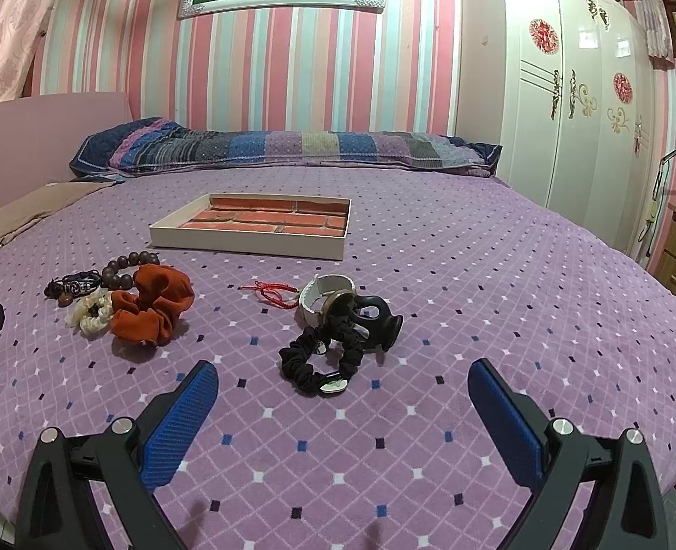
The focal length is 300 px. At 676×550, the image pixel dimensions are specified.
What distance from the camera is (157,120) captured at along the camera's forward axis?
1.504 meters

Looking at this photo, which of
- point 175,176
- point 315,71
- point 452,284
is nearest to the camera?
point 452,284

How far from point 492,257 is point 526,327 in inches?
8.35

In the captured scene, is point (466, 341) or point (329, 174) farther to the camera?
point (329, 174)

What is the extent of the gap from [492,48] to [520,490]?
1.842m

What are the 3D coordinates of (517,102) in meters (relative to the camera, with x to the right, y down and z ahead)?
(0.907, -0.876, 1.152)

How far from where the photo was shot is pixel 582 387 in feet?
0.668

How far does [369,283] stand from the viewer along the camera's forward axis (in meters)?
0.372

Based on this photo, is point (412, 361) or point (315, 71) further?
point (315, 71)

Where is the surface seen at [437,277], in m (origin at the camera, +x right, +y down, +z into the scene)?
(0.135, 0.003, 0.398)

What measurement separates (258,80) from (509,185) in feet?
5.262

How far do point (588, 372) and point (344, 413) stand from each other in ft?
0.820

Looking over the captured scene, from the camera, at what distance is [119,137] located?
3.998ft

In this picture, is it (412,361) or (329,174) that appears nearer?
(412,361)

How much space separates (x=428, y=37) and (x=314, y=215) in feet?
5.839

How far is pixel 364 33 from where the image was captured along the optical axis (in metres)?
1.456

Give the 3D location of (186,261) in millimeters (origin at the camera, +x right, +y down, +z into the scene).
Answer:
(-223, -21, 407)

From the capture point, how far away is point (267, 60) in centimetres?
151.7

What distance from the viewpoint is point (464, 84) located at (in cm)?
154.7

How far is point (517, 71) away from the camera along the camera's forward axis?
3.513ft

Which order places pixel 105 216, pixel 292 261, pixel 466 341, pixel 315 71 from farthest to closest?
pixel 315 71
pixel 105 216
pixel 292 261
pixel 466 341

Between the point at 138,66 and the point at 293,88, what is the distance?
1.190 meters

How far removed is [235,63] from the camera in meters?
1.505
